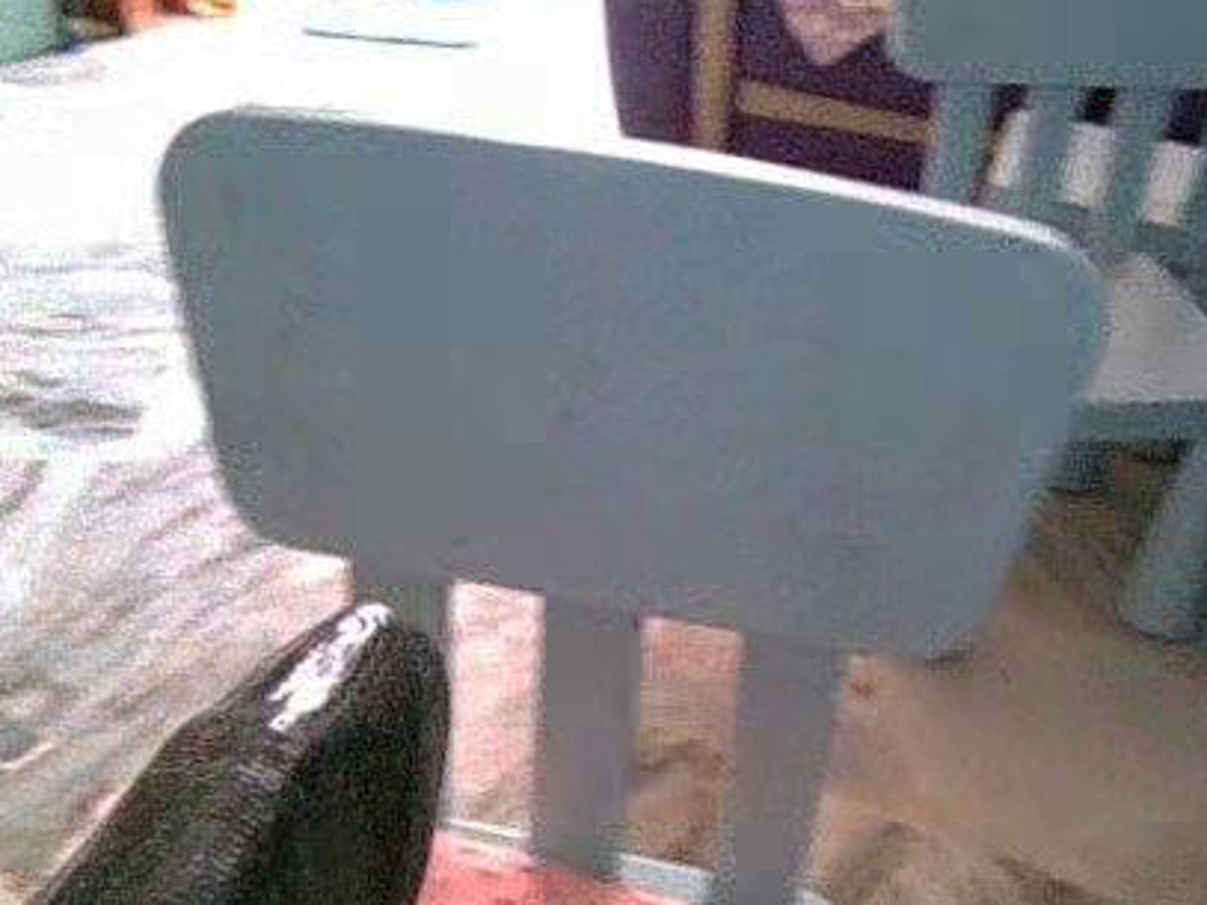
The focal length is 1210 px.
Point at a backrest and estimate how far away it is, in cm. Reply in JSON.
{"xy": [627, 384], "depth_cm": 47.7}
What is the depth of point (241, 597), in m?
1.182
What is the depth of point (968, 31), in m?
1.082
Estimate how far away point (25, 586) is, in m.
1.170
